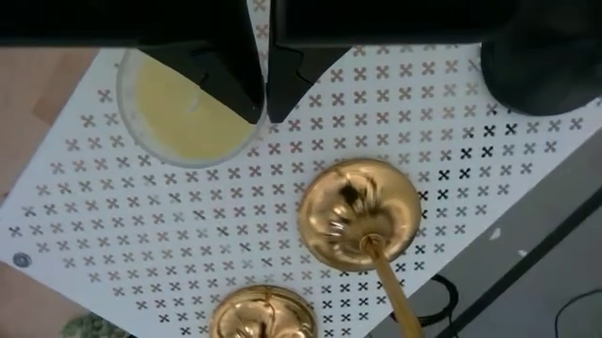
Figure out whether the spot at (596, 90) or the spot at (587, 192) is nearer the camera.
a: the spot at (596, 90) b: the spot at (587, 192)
a
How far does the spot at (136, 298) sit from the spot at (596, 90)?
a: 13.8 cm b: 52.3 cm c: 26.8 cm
c
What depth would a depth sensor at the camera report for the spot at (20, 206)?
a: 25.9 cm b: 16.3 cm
b
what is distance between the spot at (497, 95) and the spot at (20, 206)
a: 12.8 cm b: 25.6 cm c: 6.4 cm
b
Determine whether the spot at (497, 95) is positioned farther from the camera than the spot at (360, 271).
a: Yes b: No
b
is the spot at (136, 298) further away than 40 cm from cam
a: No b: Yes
a
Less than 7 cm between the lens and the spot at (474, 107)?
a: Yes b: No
b
